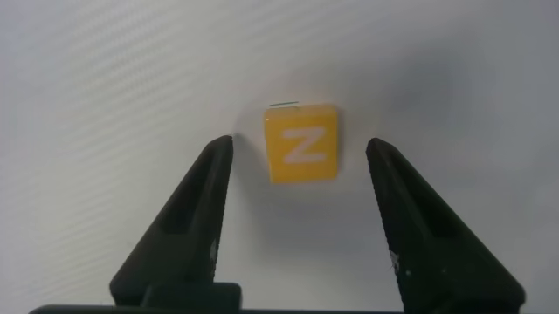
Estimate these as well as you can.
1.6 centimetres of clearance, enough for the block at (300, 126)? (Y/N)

N.

